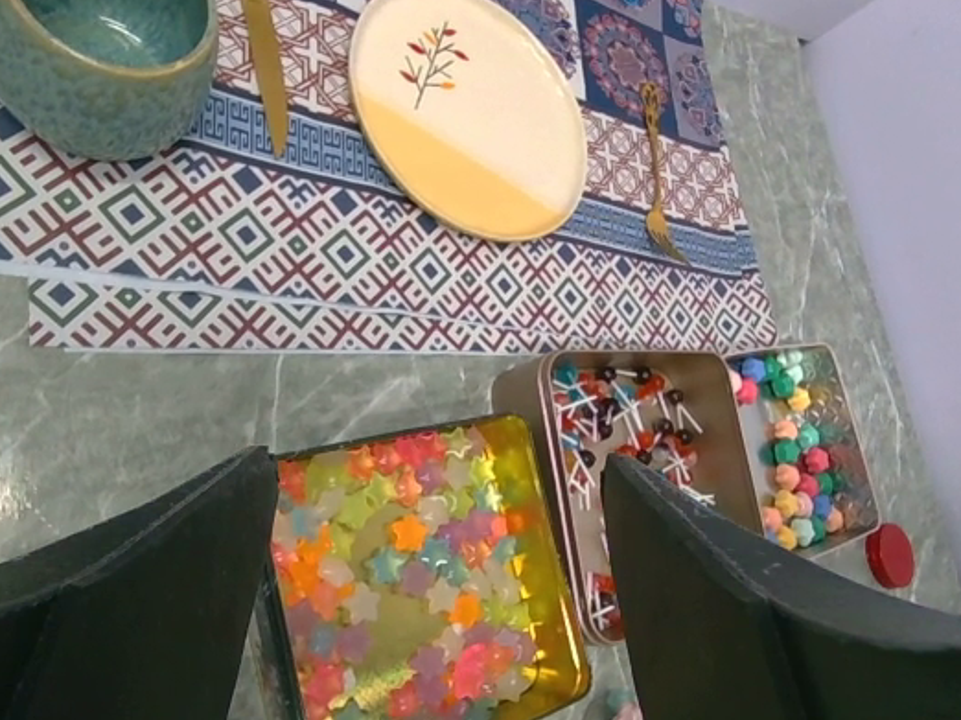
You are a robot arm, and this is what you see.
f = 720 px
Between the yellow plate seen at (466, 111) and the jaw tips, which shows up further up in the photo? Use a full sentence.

The yellow plate seen at (466, 111) is further up in the photo.

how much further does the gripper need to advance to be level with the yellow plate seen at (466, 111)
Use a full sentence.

Projected onto the approach axis, the distance from the fingertips to the yellow plate seen at (466, 111) comes to 40.7 centimeters.

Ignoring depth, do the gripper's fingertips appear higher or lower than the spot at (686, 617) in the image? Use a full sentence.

The gripper's fingertips are higher in the image.

